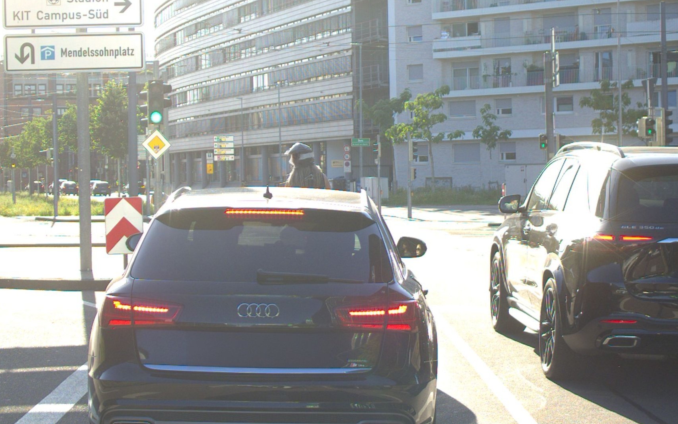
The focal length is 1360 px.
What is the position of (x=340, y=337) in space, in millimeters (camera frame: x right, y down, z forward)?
(9, 604, 6617)

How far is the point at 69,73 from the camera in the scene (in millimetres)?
19283

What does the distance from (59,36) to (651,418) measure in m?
12.6

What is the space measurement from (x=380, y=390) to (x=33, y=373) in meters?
4.74

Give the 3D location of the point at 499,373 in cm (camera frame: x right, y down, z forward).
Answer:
(124, 124, 1057)

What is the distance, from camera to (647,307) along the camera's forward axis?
916 cm

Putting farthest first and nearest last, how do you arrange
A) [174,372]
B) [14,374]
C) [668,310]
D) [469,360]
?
[469,360]
[14,374]
[668,310]
[174,372]

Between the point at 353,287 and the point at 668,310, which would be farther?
the point at 668,310

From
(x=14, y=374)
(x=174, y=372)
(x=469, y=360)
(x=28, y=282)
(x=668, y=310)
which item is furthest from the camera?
(x=28, y=282)

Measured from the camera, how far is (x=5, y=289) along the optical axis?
60.6ft

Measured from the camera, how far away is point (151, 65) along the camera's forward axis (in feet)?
63.1

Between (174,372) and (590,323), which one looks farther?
(590,323)

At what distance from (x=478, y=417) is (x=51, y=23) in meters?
12.3

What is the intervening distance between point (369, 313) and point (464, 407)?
2.87 metres

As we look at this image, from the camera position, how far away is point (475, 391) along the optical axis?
973 cm

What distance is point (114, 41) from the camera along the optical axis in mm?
19234

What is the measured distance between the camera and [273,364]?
6.59 metres

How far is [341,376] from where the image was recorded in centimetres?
654

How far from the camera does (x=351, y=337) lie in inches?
258

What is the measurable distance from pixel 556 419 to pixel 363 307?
8.71 feet

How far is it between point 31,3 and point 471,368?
35.7 ft

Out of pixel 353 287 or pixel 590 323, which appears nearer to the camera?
pixel 353 287

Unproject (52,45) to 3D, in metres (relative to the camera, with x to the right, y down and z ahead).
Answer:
(-4.05, -2.34, 19.26)
